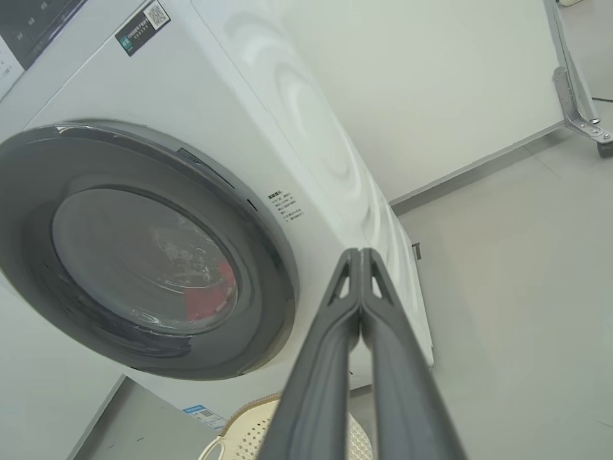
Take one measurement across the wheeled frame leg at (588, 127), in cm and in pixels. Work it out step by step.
Physical size ≈ 24.8 cm
Opposite edges: (554, 82), (610, 156)
Size in the image = √((610 - 554)² + (156 - 82)²) = 93 px
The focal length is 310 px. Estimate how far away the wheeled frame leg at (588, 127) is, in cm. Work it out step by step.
Depth = focal length × physical size / size in the image = 310 × 24.8 / 93 = 82.7 cm
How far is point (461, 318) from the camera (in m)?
0.661
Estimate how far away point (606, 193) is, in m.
0.695
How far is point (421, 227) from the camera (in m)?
1.026
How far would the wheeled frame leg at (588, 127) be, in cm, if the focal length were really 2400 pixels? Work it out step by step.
Depth = focal length × physical size / size in the image = 2400 × 24.8 / 93 = 640.0 cm
